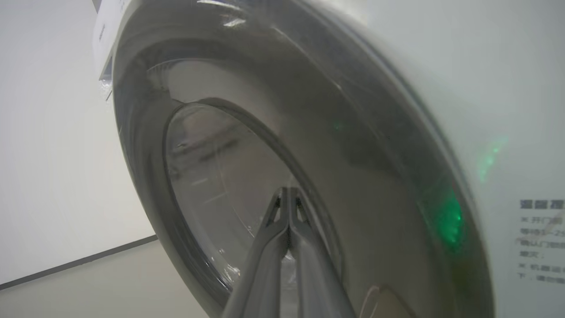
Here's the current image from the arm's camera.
Estimate depth: the spot at pixel <99, 216>. (Unit: m)
1.166 m.
